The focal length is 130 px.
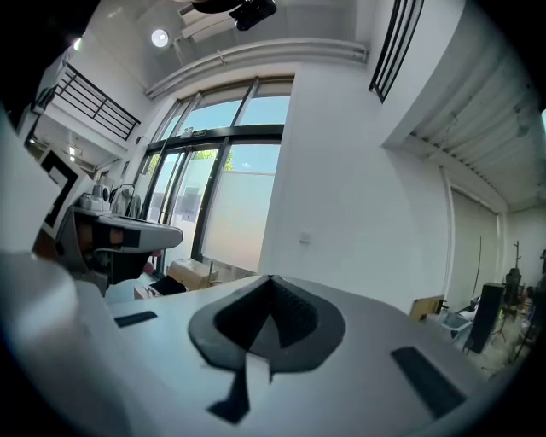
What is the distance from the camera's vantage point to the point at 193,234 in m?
1.643

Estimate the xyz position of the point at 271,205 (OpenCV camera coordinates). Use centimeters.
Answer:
(-0.7, -7.8, 119.7)

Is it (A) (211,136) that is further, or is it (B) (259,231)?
(A) (211,136)

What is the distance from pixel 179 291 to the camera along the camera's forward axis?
89.9 cm

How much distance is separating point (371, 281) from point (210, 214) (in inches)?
77.69

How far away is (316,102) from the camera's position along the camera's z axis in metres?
1.368

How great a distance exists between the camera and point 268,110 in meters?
1.772

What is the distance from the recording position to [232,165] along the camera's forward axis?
1749 mm

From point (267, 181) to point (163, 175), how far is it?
2144 millimetres

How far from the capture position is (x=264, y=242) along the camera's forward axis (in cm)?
114.1

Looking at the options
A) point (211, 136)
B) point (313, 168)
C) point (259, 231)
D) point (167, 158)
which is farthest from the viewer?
point (167, 158)

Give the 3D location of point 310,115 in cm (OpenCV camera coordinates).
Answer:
(46.7, -121.5, 133.7)

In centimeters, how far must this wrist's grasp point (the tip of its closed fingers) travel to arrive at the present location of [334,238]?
111.2

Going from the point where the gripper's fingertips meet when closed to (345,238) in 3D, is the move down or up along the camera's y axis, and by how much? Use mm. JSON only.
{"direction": "down", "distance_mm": 168}

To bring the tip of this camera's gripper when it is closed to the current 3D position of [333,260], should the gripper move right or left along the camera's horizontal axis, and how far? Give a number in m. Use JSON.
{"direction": "right", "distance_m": 0.534}

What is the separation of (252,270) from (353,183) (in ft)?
4.622

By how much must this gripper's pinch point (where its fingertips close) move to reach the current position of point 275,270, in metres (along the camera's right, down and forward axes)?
(0.038, 0.451, 0.983)

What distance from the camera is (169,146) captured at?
6.946 feet

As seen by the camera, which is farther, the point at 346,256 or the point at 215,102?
the point at 215,102

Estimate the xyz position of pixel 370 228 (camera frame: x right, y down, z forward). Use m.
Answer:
(0.900, 0.135, 1.010)

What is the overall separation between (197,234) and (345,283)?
1807 mm

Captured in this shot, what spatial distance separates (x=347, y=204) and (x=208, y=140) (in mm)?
2270

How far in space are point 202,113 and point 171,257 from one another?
2.915m

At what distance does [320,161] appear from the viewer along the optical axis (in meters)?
1.202

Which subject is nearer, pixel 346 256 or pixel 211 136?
pixel 346 256

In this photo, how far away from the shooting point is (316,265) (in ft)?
3.410

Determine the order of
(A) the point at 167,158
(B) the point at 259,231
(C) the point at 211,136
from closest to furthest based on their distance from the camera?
(B) the point at 259,231 → (C) the point at 211,136 → (A) the point at 167,158
